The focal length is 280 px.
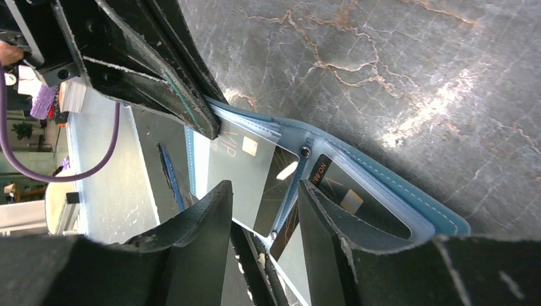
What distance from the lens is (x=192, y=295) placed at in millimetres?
70

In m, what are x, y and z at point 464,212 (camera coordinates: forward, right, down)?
(0.119, 0.081, 0.025)

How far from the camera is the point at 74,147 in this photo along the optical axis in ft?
2.350

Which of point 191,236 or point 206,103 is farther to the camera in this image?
point 206,103

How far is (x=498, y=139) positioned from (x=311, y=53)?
0.357ft

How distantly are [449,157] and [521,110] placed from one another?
0.030 metres

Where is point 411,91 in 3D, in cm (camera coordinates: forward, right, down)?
(13.5, 6.7, -2.9)

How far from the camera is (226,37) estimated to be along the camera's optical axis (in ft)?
0.808

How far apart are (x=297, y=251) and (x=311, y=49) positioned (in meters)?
0.125

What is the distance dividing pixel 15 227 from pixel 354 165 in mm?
3650

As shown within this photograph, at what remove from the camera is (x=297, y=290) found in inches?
6.81

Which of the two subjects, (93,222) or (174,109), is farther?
(93,222)

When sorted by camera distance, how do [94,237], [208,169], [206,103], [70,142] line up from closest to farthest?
1. [206,103]
2. [208,169]
3. [94,237]
4. [70,142]

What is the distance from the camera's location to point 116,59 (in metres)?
0.150

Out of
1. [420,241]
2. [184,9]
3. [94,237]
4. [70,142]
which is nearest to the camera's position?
[420,241]

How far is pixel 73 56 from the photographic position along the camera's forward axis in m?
0.152

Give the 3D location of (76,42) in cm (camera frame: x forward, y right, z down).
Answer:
(14.0, -9.8, -5.6)

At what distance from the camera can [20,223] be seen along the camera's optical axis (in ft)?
8.922

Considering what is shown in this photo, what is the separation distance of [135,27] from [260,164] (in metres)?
0.089

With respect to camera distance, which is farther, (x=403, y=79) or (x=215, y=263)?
(x=403, y=79)

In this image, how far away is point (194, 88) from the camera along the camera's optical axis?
0.143 m

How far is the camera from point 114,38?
14.8 centimetres

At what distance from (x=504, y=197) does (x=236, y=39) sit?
20.7 centimetres
